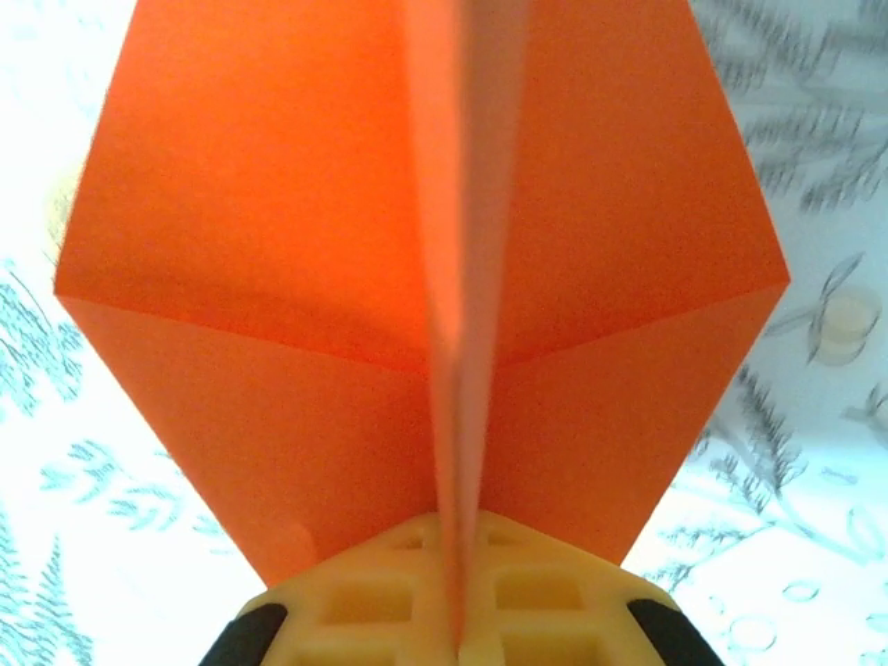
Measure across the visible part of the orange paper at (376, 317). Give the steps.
Actual size ~ 9.7 cm
Edge pixels: (74, 317), (766, 317)
Apparent size = 766 - 74 = 692 px
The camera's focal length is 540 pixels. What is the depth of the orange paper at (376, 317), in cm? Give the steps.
Distance from the camera = focal length * actual size / apparent size = 540 * 9.7 / 692 = 7.6 cm
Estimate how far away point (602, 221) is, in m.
0.075
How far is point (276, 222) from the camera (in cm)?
7.1
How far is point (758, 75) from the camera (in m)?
0.094
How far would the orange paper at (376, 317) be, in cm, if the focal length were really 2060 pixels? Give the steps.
Distance from the camera = focal length * actual size / apparent size = 2060 * 9.7 / 692 = 28.9 cm
